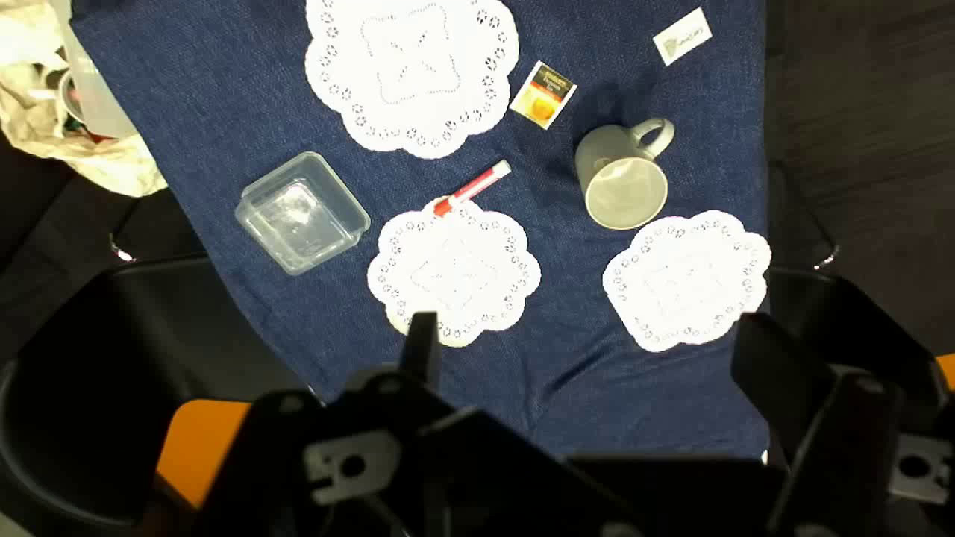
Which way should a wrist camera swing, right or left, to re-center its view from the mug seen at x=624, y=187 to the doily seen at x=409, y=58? left
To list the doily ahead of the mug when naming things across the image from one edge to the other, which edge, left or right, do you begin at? left
